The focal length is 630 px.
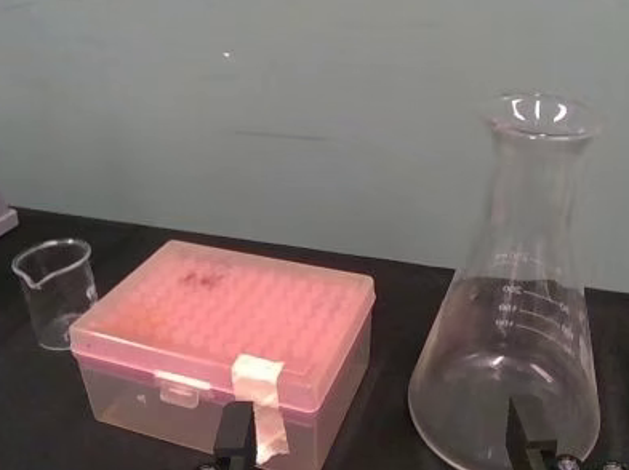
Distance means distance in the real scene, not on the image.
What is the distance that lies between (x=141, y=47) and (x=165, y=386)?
20.75 inches

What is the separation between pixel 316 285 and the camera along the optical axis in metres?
0.304

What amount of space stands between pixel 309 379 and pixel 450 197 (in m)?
0.459

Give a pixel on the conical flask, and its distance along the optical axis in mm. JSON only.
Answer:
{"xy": [512, 310], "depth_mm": 245}

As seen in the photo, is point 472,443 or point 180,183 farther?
point 180,183

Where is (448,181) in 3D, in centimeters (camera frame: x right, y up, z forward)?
(14.3, 5.7, 66.0)

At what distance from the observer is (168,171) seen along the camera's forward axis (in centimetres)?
77.1

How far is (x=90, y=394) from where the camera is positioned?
0.959 feet

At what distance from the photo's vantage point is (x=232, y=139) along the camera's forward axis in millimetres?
720

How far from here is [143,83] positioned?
72.0 cm

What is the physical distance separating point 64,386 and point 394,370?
165 mm

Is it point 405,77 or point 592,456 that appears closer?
point 592,456

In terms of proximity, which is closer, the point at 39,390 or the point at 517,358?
the point at 517,358

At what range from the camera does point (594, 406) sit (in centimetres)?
26.6

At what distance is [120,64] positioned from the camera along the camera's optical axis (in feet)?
2.348

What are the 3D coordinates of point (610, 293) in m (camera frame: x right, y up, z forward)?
(0.176, -0.035, 0.368)

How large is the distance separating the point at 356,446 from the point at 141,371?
98 mm

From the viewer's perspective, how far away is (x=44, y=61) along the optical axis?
2.450 feet
